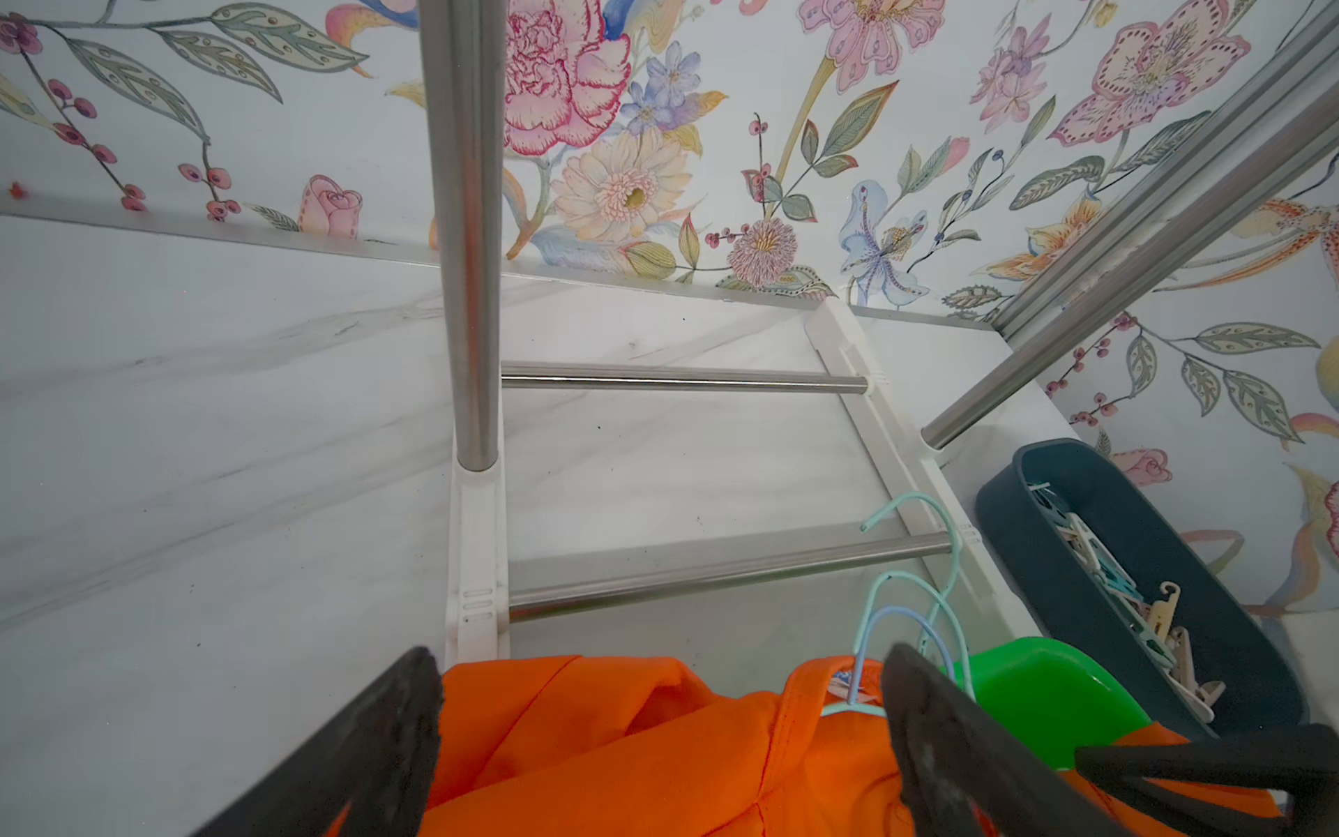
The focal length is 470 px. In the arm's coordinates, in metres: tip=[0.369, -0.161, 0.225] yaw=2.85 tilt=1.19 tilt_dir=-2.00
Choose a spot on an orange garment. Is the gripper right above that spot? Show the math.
Orange garment: pixel (583, 745)
Spot straight below the gripper: (576, 740)
Gap right in the picture ≈ 0.002 m
Gap up in the picture ≈ -0.001 m
Picture right, in the arm's axes = (cos(yaw), sin(yaw)) = (cos(2.85), sin(2.85)) = (-0.958, 0.287)
Picture up, in the arm's axes = (-sin(yaw), cos(yaw)) = (-0.287, -0.958)
Move = gap right × picture right + gap up × picture up = 0.002 × (-0.958, 0.287) + (-0.001) × (-0.287, -0.958) = (-0.002, 0.002) m
Target = tip + move = (0.369, -0.161) + (-0.002, 0.002) = (0.367, -0.159) m
Length of the move = √((-0.002)² + 0.002²) = 0.003 m
Lined up (within 0.02 m)? 0.003 < 0.02, so yes
